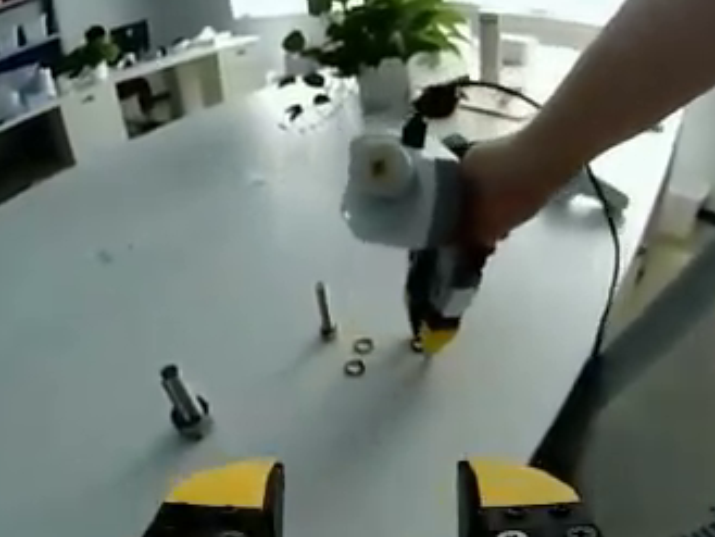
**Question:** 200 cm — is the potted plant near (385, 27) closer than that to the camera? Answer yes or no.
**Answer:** yes

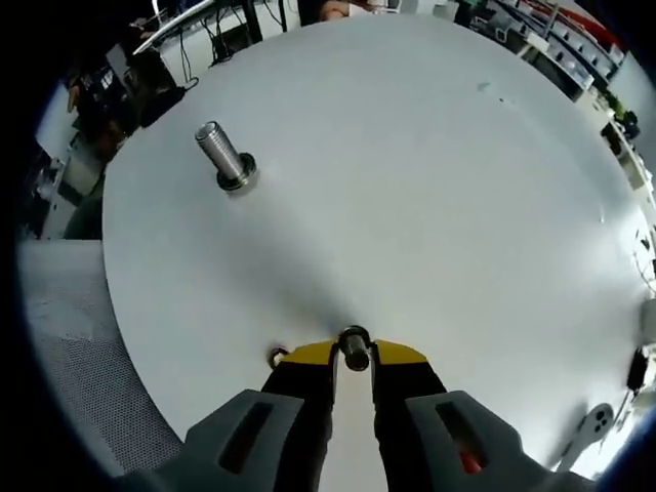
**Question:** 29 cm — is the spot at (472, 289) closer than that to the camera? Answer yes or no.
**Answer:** yes

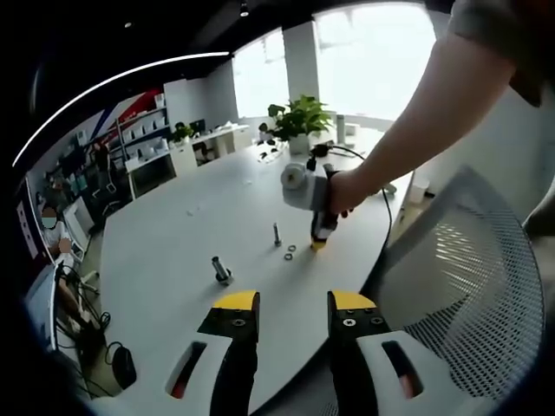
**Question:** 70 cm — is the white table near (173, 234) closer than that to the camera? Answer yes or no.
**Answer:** yes

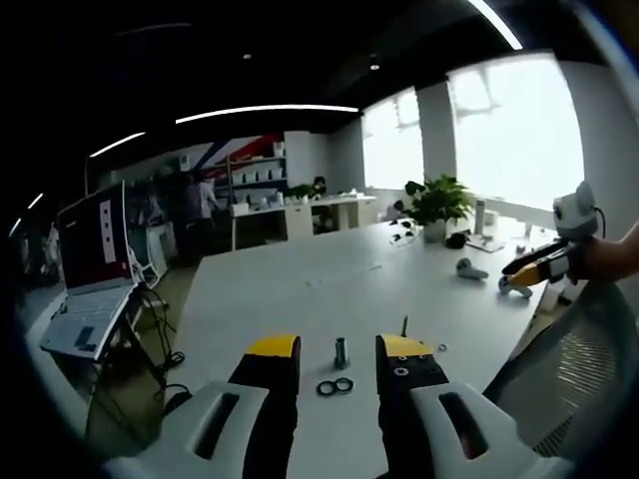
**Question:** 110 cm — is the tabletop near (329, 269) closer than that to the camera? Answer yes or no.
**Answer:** yes

